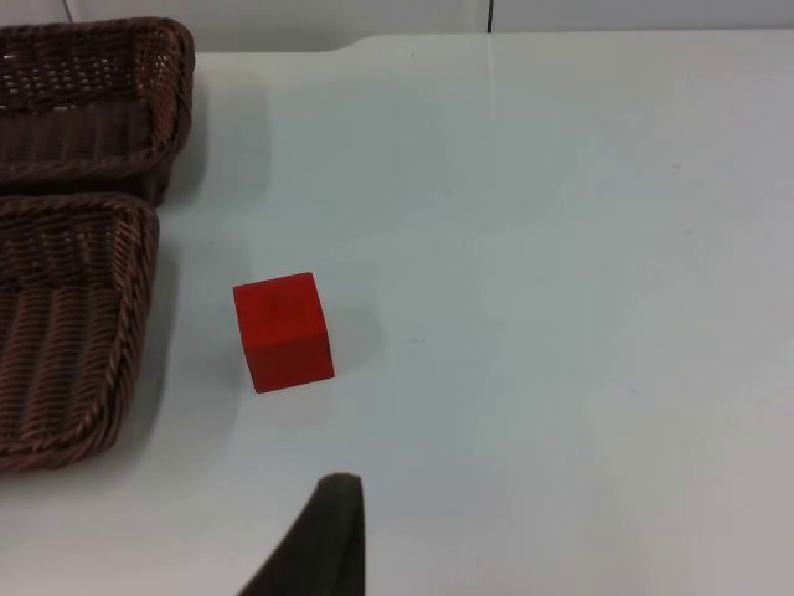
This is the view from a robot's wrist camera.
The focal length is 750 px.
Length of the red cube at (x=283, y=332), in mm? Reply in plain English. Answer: At its longest, the red cube at (x=283, y=332) measures roughly 68 millimeters.
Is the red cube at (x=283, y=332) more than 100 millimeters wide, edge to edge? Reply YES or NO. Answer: NO.
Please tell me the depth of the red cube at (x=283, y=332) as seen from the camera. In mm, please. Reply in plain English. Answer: Measured from the camera, the red cube at (x=283, y=332) is 433 millimeters away.
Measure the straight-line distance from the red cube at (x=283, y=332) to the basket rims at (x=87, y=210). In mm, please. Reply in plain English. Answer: The distance separating the red cube at (x=283, y=332) and the basket rims at (x=87, y=210) is roughly 158 millimeters.
